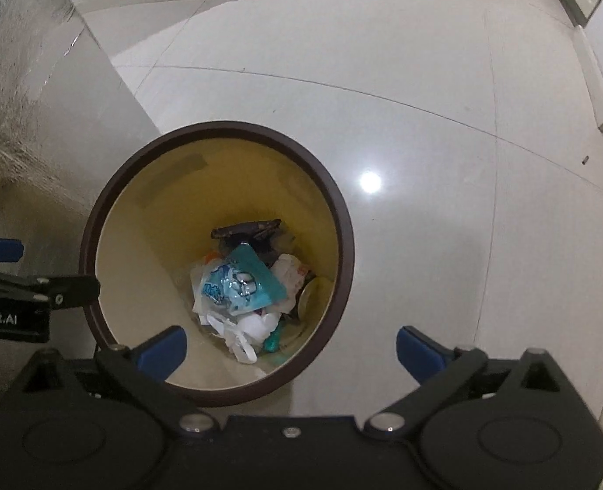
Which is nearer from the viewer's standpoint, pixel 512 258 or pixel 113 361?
pixel 113 361

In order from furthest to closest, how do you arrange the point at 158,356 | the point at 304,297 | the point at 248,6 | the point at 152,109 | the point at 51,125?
the point at 248,6, the point at 152,109, the point at 304,297, the point at 51,125, the point at 158,356

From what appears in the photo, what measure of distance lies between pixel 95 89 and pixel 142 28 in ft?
2.062

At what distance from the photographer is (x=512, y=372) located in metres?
0.070

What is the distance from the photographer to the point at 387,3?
68.6cm

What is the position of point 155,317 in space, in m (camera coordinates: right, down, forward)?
(-0.174, 0.086, 0.355)

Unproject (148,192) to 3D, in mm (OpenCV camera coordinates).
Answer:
(-163, -57, 318)

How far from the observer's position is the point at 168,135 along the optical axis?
282 millimetres

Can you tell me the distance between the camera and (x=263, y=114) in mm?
595

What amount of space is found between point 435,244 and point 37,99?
593mm

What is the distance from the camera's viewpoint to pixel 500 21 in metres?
0.676

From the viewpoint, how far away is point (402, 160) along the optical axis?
1.834 ft

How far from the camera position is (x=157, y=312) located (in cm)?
36.7

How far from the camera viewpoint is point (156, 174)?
30.9 centimetres

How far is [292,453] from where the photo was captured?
1.89 inches

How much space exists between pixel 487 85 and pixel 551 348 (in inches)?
22.99

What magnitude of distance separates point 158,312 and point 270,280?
0.150m

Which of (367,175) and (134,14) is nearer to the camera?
(367,175)

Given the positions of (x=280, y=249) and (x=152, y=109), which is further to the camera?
(x=152, y=109)

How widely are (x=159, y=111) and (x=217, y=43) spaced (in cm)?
23.0

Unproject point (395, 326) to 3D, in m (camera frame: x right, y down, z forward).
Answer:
(0.148, 0.128, 0.489)

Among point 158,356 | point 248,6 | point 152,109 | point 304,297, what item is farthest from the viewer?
point 248,6

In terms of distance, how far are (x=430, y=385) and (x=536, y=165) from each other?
705mm
